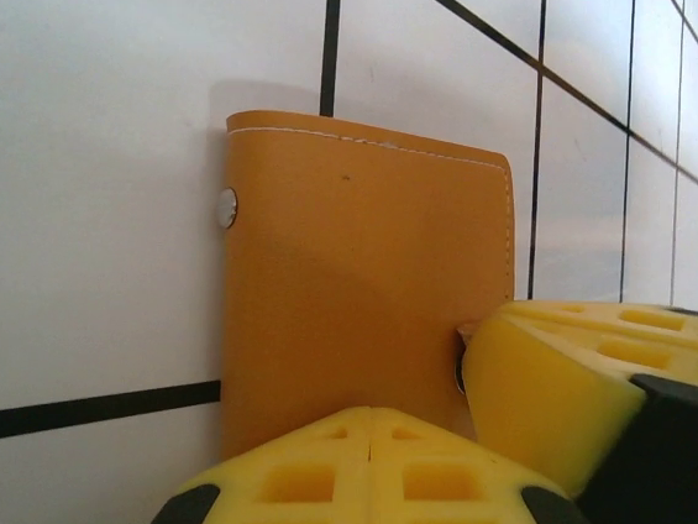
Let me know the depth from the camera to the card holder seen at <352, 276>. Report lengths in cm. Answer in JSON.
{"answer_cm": 9.0}
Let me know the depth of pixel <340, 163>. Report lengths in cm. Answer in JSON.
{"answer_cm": 8.7}
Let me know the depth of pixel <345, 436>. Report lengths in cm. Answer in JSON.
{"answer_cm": 7.9}
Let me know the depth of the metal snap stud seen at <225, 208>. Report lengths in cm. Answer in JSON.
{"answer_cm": 8.5}
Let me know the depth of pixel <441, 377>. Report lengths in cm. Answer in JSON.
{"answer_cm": 10.5}
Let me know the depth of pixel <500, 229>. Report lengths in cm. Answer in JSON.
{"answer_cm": 11.8}
